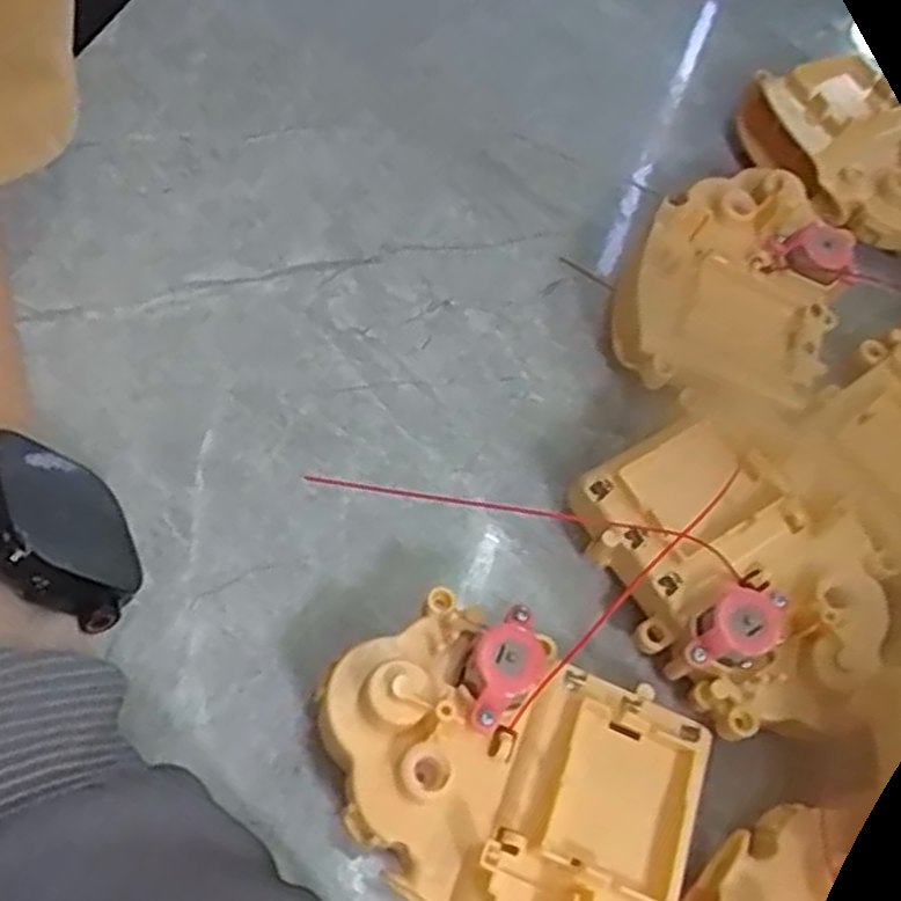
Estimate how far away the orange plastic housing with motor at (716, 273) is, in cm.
31.8
